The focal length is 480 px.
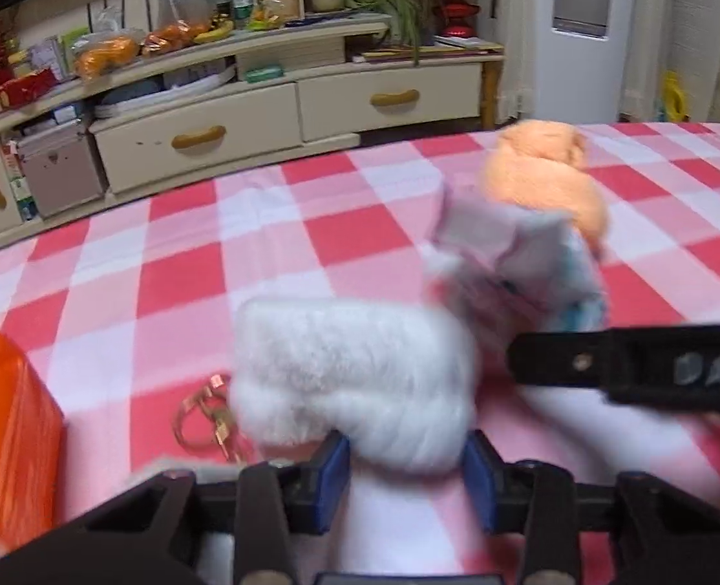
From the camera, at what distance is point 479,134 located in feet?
1.21

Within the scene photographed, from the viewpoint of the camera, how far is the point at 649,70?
1.08 metres

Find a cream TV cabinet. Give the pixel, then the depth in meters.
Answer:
[205, 134], 1.067 meters

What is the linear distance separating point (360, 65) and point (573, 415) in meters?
1.13

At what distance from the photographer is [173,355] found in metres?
0.20

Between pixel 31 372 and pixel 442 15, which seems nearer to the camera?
pixel 31 372

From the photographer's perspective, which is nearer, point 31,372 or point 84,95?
point 31,372

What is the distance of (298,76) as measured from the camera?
1074mm

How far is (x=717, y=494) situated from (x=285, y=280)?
20.9 centimetres

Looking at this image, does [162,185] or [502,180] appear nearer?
[502,180]

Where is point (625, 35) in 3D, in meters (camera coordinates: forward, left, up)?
(1.032, -0.694, 0.722)

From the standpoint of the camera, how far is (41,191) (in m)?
1.00

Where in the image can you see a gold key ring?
(205,419)

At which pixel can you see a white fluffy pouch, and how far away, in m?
(347,374), 0.132 m

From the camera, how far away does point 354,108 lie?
1163 mm

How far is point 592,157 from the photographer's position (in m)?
0.34

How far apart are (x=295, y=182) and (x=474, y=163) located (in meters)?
0.12

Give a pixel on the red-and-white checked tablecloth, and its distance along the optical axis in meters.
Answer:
(296, 238), 0.265 meters

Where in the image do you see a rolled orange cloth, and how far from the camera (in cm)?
(541, 180), 20.0 cm

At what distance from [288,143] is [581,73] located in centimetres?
80.3

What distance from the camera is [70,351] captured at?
20.8 centimetres

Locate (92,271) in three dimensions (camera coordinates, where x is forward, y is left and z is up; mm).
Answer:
(263, 164, 16)
